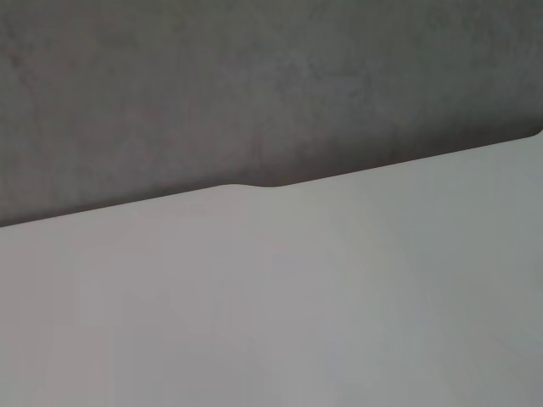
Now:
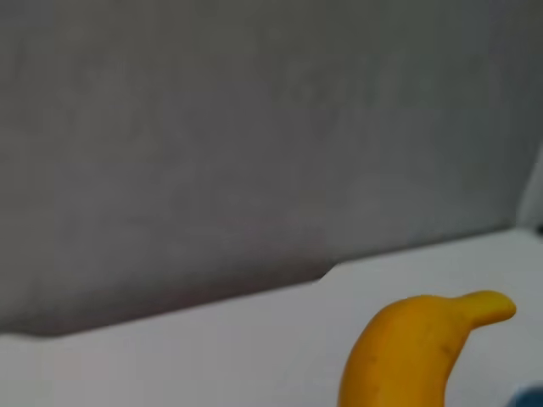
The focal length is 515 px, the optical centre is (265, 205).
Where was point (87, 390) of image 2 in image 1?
[310, 232]
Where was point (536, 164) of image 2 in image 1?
out of view
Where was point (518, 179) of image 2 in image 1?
out of view
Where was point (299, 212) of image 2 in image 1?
[505, 68]
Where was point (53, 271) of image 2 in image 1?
[265, 130]
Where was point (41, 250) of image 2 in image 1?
[255, 108]
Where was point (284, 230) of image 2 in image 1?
[487, 89]
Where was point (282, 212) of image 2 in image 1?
[487, 68]
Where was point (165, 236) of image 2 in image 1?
[366, 95]
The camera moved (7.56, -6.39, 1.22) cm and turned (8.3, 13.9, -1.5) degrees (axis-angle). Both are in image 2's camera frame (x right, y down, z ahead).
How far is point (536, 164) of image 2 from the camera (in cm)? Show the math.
Match in image 1: out of view, so can't triangulate
Depth by eye ~ 77.3 cm
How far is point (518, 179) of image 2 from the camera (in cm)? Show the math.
Match in image 1: out of view, so can't triangulate
Depth by eye ~ 77.2 cm
